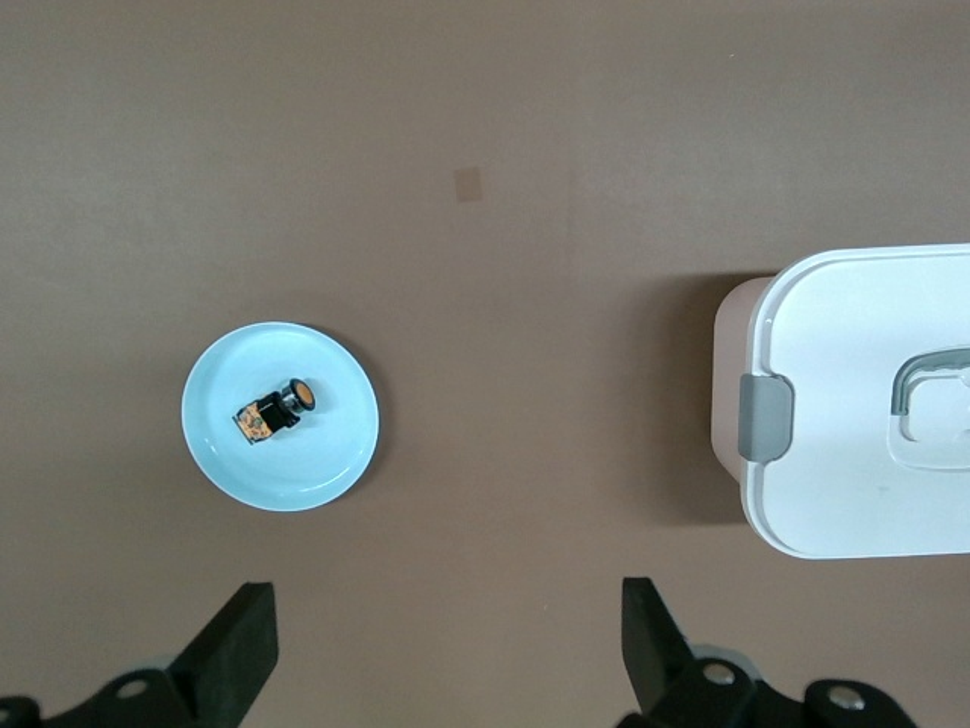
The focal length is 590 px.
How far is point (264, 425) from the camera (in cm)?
54.0
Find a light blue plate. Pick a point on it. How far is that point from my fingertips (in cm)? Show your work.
Where the fingertips would meet: pixel (452, 592), depth ≈ 16.4 cm
Light blue plate: pixel (294, 470), depth ≈ 57.8 cm
Forward = object depth − fingertip depth = 57.8 − 16.4 = 41.4 cm
Right of the fingertips ≈ -18.2 cm
Down from the fingertips ≈ 3.7 cm
Straight-line distance = √(forward² + right² + down²) = √(41.4² + (-18.2)² + 3.7²) = 45.4 cm
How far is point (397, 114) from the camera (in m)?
0.526
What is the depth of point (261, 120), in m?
0.524
